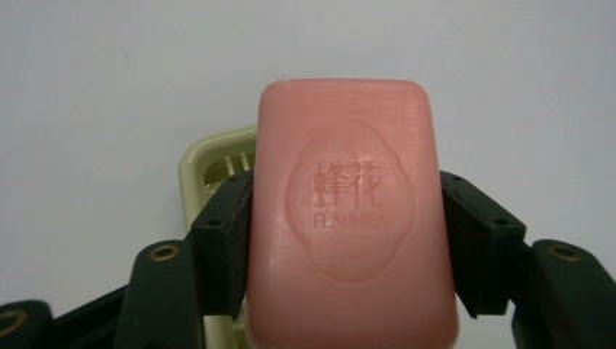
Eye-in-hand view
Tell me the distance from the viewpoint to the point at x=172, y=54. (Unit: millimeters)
Roughly 233 mm.
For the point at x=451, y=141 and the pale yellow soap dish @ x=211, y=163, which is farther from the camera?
The point at x=451, y=141 is the more distant one.
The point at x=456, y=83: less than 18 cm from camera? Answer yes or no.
no
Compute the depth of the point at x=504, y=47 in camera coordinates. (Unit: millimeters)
252 mm.
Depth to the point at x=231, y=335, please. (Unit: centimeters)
Roughly 12.5 cm.
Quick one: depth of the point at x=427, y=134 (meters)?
I'd estimate 0.076 m.
